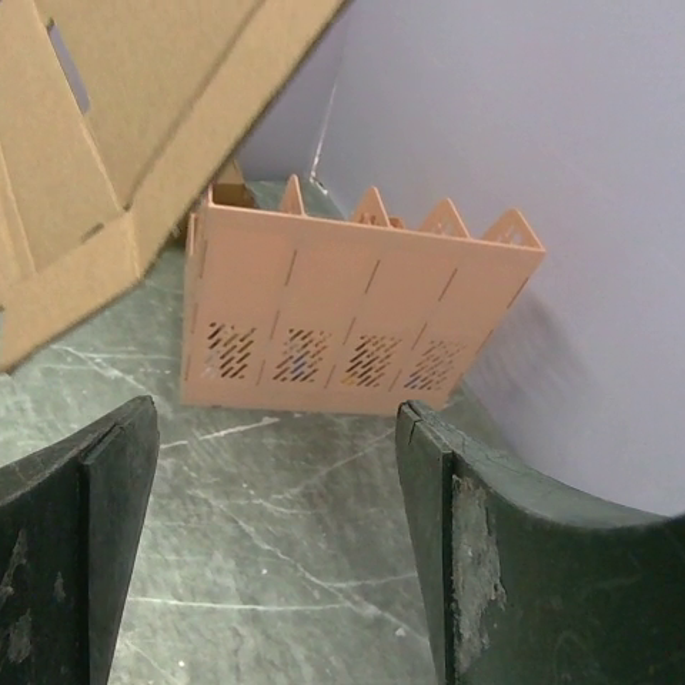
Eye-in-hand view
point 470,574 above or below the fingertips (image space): Below
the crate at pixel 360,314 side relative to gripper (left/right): Right
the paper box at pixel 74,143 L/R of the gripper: Left
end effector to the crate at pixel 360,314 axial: 30.1 cm
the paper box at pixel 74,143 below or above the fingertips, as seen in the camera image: Above
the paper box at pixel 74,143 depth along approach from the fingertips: 5.2 cm
